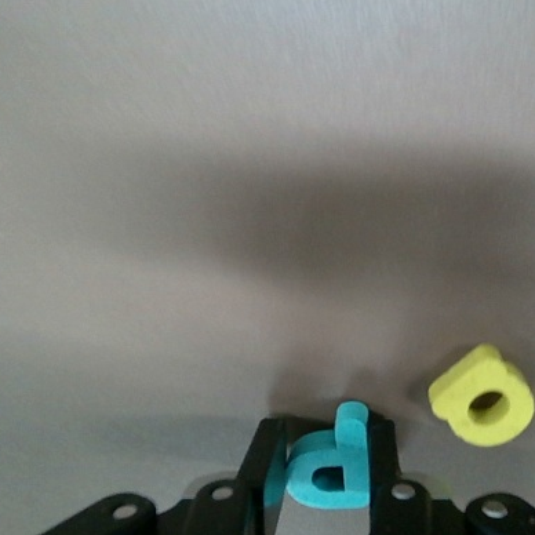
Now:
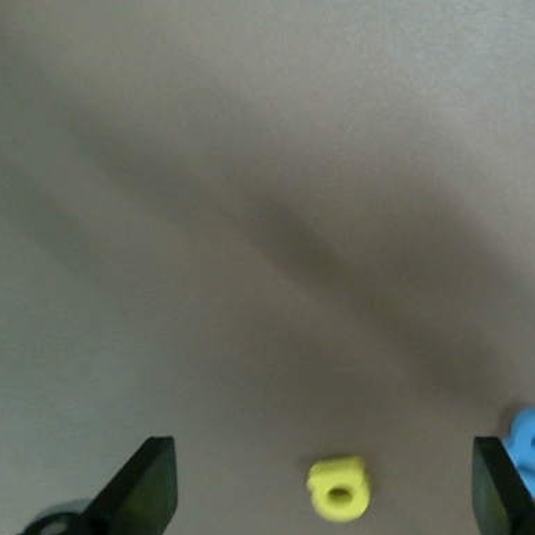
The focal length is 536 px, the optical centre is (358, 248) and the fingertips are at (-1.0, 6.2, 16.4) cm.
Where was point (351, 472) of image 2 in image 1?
[483, 367]
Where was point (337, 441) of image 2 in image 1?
[441, 337]
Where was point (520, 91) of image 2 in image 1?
out of view
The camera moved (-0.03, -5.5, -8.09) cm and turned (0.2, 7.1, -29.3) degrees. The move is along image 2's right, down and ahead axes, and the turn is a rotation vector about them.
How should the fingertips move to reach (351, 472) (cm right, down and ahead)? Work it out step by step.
Same point in image 1: (483, 367)
Lens distortion: small
With the camera's turn undone = (483, 367) rotated by (-0.2, -7.1, 29.3) degrees = (344, 396)
Shift in y = 396 - 472 = -76 px
Pixels from centre = 396 - 248 = 148 px
Depth = (focal length * move down - pixels from centre * move ahead) / shift = (536 * (-5.5) - 148 * (-8.09)) / (-76) = (-2948 - (-1197.32)) / (-76) = -1750.68 / (-76) = 23.0 cm
Right of the camera = (x - centre x) * depth / focal length = (351 - 358) * 23.0 / 536 = -0.3 cm
Down from the camera = (y - centre y) * depth / focal length = (472 - 248) * 23.0 / 536 = 9.6 cm
From the fingertips = (right, down, depth) - fingertips = (-0.3, 9.6, 23.0) - (-1.0, 6.2, 16.4) = (0.7, 3.4, 6.6) cm
Between the fingers? no
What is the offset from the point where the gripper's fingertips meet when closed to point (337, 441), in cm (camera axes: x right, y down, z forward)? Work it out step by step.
Same point in image 1: (441, 337)
Lens distortion: small
With the camera's turn undone = (441, 337) rotated by (-0.2, -7.1, 29.3) degrees = (323, 351)
Shift in y = 351 - 441 = -90 px
Pixels from centre = 351 - 248 = 103 px
Depth = (focal length * move down - pixels from centre * move ahead) / shift = (536 * (-5.5) - 103 * (-8.09)) / (-90) = (-2948 - (-833.27)) / (-90) = -2114.73 / (-90) = 23.5 cm
Right of the camera = (x - centre x) * depth / focal length = (337 - 358) * 23.5 / 536 = -0.9 cm
Down from the camera = (y - centre y) * depth / focal length = (441 - 248) * 23.5 / 536 = 8.5 cm
From the fingertips = (right, down, depth) - fingertips = (-0.9, 8.5, 23.5) - (-1.0, 6.2, 16.4) = (0.1, 2.3, 7.1) cm
Between the fingers? no
